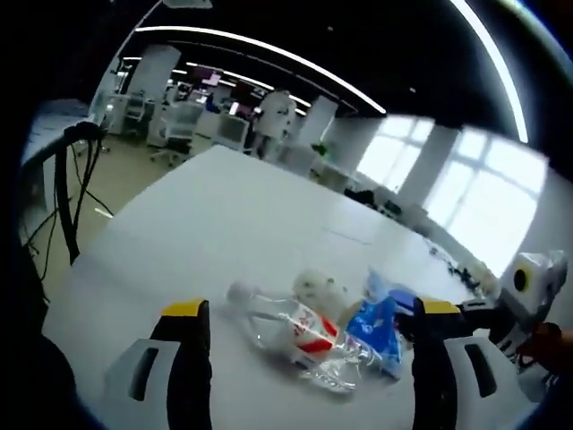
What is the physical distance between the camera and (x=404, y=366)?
201mm

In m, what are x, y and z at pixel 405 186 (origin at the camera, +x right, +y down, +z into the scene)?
(1.810, -0.627, 3.112)

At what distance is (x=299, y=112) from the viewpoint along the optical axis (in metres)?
5.045

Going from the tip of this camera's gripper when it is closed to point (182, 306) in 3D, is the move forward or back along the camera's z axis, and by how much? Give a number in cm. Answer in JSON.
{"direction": "back", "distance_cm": 4.6}

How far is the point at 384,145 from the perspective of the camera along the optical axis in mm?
3890

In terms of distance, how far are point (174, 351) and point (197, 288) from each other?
8.6cm

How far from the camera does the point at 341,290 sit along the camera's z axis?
0.212m

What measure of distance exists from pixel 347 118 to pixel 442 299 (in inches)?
256.30

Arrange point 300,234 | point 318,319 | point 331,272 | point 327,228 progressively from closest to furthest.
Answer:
point 318,319, point 331,272, point 300,234, point 327,228

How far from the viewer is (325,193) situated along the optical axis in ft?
3.132

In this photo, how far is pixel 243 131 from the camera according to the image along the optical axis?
1.929 meters

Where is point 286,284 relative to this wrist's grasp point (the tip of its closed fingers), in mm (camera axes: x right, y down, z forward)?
(-27, 43, 148)

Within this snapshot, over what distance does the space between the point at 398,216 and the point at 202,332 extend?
2673mm

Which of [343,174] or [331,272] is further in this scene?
[343,174]

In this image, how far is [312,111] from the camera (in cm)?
505.7

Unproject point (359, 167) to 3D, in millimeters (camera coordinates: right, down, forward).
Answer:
(1340, -1354, 4519)

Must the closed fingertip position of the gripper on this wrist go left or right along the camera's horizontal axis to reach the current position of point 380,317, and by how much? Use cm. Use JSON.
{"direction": "right", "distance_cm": 12.1}

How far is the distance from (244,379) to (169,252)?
0.182 m

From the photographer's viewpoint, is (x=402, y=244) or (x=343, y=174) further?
(x=343, y=174)

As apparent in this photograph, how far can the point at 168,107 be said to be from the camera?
1.827 meters

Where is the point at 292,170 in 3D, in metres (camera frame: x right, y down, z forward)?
(-0.169, -0.628, 2.315)

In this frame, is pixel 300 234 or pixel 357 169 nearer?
pixel 300 234

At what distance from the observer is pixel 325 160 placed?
3.545m

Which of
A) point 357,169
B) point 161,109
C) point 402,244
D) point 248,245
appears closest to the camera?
point 248,245

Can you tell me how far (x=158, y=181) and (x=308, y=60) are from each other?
4.085m

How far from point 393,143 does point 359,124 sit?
1.862 m

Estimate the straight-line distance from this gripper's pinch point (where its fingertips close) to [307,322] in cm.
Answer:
5.4
